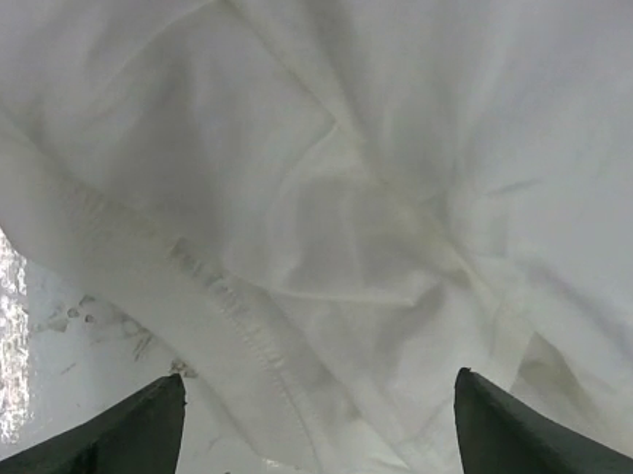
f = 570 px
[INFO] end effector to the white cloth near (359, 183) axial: 9.6 centimeters.
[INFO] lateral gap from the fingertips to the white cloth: Right by 1.5 centimeters.
